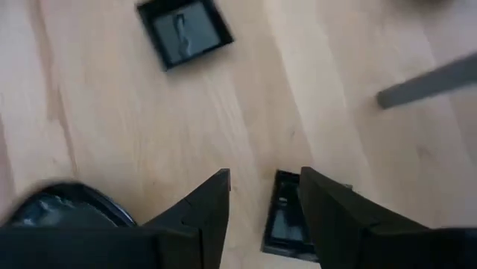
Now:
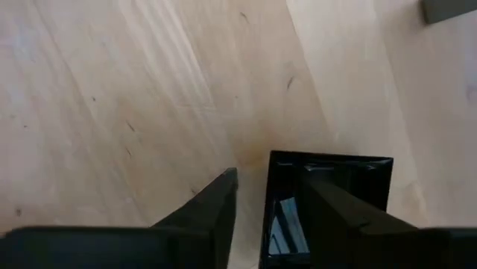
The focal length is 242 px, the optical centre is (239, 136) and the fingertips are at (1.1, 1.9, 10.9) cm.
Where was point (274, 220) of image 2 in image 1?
[277, 212]
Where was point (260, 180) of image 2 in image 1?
[270, 188]
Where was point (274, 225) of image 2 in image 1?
[278, 214]
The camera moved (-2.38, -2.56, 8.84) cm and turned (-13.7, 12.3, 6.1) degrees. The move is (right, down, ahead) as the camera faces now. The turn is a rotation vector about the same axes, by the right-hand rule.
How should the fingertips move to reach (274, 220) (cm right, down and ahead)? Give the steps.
Same point in image 1: (277, 212)
Lens distortion: small
Without the rotation = (277, 212) rotated by (13.7, -12.3, -6.1) degrees = (229, 150)
Parallax in y = 150 - 220 = -70 px
Pixels from centre = 150 - 136 = 14 px
Depth = (focal length × move down - pixels from centre × move ahead) / parallax = (242 × (-2.56) - 14 × 8.84) / (-70) = (-619.52 - 123.76) / (-70) = -743.28 / (-70) = 10.6 cm
Right of the camera = (x - centre x) × depth / focal length = (274 - 239) × 10.6 / 242 = 1.5 cm
Down from the camera = (y - centre y) × depth / focal length = (220 - 136) × 10.6 / 242 = 3.7 cm
Offset = (right, down, depth) - fingertips = (1.5, 3.7, 10.6) - (1.1, 1.9, 10.9) = (0.4, 1.8, -0.3) cm
Would closing now pinch that exact spot? maybe
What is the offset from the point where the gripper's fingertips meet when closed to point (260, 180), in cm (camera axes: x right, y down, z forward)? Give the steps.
Same point in image 1: (270, 188)
Lens distortion: small
Without the rotation = (270, 188) rotated by (13.7, -12.3, -6.1) degrees = (220, 128)
Parallax in y = 128 - 180 = -52 px
Pixels from centre = 128 - 136 = -8 px
Depth = (focal length × move down - pixels from centre × move ahead) / parallax = (242 × (-2.56) - (-8) × 8.84) / (-52) = (-619.52 - (-70.72)) / (-52) = -548.8 / (-52) = 10.6 cm
Right of the camera = (x - centre x) × depth / focal length = (260 - 239) × 10.6 / 242 = 0.9 cm
Down from the camera = (y - centre y) × depth / focal length = (180 - 136) × 10.6 / 242 = 1.9 cm
Offset = (right, down, depth) - fingertips = (0.9, 1.9, 10.6) - (1.1, 1.9, 10.9) = (-0.2, 0.0, -0.3) cm
Would closing now pinch that exact spot? yes
